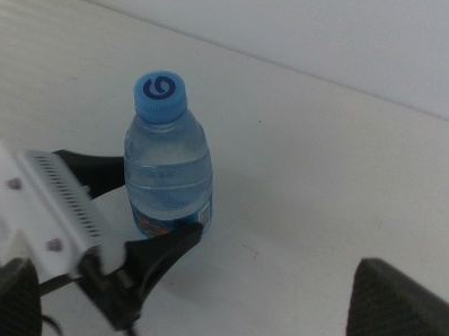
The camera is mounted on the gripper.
The along-axis distance from the fingertips to the bottle at 167,161 works out to 201 millimetres.
With respect to the gripper tips, the lateral displacement of the bottle at 167,161 is 7 millimetres left.
